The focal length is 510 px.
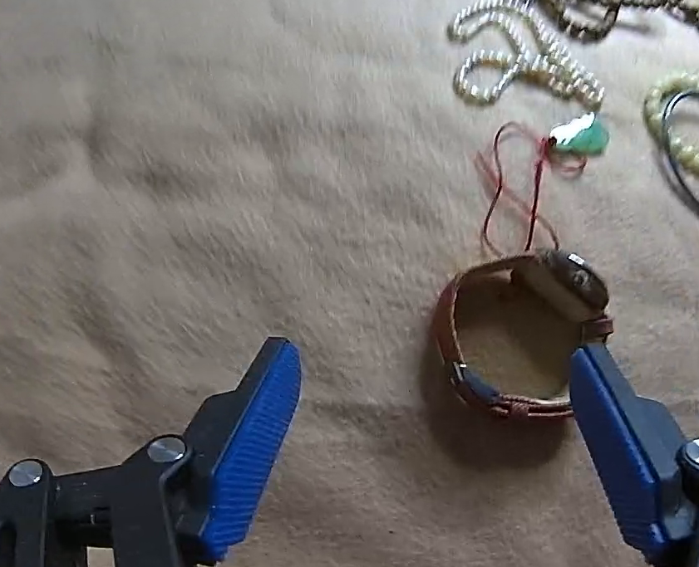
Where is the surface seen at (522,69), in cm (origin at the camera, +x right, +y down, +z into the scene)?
(7.5, -9.4, 20.3)

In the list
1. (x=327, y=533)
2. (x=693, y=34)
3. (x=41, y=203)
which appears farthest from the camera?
(x=693, y=34)

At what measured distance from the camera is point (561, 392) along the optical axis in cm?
16.6

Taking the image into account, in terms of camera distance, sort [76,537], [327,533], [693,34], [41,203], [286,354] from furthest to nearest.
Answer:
[693,34]
[41,203]
[327,533]
[286,354]
[76,537]

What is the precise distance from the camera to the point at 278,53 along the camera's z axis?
0.643 feet

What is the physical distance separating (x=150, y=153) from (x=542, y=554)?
0.201 metres

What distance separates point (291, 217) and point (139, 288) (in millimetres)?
59

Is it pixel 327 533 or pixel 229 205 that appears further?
pixel 229 205

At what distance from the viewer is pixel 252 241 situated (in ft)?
0.570

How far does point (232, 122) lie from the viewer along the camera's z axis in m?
0.185

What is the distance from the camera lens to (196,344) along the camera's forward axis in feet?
0.536

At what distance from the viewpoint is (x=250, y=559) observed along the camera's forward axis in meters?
0.147

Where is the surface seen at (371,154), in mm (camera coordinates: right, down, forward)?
(8, -48, 186)

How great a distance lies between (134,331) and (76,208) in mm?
53

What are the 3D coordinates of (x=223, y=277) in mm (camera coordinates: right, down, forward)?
(-42, -1, 170)

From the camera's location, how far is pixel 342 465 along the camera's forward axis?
0.157 meters

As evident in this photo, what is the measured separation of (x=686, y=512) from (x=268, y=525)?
0.125m

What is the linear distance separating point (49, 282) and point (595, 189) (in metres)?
0.215

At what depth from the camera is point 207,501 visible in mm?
74

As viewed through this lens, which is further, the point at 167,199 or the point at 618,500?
the point at 167,199

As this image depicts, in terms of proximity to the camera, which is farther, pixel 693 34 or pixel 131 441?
pixel 693 34

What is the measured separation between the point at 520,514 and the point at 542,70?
0.185 meters

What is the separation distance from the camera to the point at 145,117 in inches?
7.20
